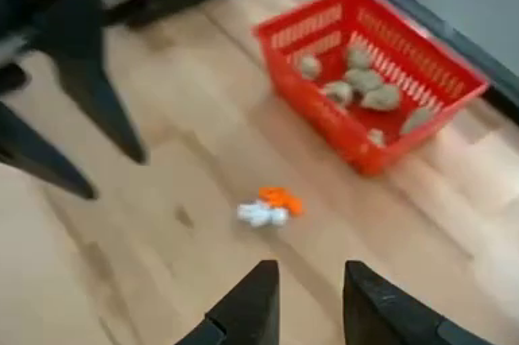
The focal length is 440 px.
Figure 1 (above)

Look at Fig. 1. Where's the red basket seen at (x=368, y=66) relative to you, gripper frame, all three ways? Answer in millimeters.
About 68 mm right, 40 mm up and 311 mm forward.
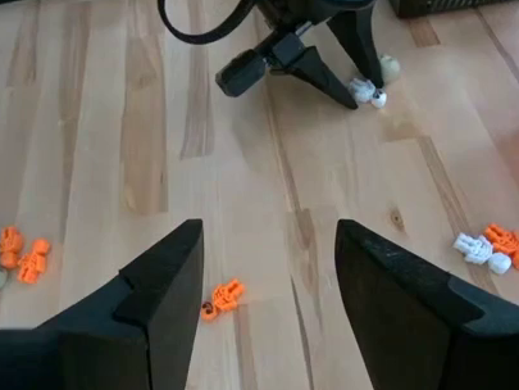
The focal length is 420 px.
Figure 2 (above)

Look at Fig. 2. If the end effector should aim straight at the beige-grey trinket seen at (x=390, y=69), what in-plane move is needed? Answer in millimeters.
Move 120 mm right and 13 mm up to align with the beige-grey trinket seen at (x=390, y=69).
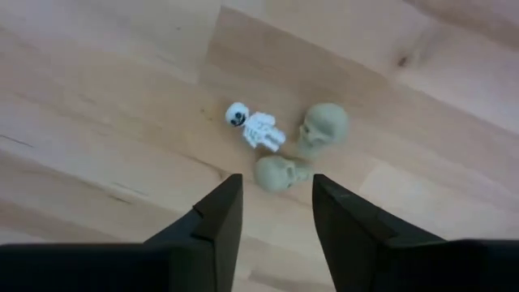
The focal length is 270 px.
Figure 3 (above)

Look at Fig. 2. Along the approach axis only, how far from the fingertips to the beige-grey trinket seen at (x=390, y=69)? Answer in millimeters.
Roughly 273 mm ahead of the tips.
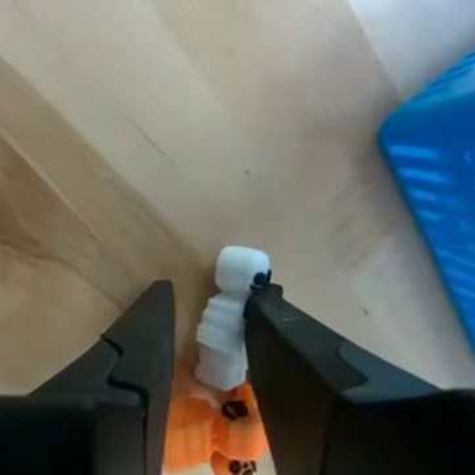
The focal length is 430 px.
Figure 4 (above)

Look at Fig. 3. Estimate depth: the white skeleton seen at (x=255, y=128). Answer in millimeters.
It's 142 mm away.
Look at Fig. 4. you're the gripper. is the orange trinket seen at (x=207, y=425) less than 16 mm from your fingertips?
no
